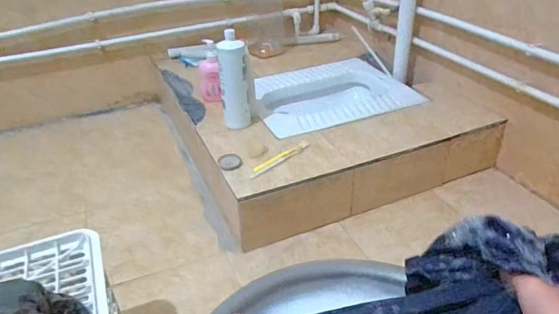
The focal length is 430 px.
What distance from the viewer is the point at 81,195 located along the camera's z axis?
50.02 inches

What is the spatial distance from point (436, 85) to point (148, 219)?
3.375 ft

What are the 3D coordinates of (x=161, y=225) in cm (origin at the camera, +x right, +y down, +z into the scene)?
(-30.9, 18.0, 112.2)

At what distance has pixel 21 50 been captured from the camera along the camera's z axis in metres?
1.590

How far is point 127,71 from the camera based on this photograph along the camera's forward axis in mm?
1723

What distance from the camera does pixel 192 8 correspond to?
174.6 centimetres

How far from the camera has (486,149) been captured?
1272 mm

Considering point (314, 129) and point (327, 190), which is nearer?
point (327, 190)

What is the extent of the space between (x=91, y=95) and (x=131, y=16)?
1.164ft

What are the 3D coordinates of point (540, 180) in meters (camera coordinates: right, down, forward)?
(0.725, 0.067, 1.189)

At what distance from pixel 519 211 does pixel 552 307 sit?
88.9 cm

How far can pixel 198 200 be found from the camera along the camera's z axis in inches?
47.59

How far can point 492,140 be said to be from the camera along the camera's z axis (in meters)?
1.267

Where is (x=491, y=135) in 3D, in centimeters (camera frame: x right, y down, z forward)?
(62.4, -6.3, 126.1)

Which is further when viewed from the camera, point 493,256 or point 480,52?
point 480,52

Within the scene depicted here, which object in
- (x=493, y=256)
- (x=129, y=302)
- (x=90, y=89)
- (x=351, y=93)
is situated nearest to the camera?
(x=493, y=256)

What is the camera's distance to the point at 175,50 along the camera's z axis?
1.692 m

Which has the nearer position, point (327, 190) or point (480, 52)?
point (327, 190)

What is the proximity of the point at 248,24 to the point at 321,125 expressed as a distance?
0.810m

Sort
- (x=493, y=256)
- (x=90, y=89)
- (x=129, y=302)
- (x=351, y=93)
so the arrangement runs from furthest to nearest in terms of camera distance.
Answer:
(x=90, y=89) → (x=351, y=93) → (x=129, y=302) → (x=493, y=256)

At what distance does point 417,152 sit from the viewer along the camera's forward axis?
3.809 feet

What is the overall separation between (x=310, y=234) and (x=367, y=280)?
0.995 ft

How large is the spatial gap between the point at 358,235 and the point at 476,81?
620 mm
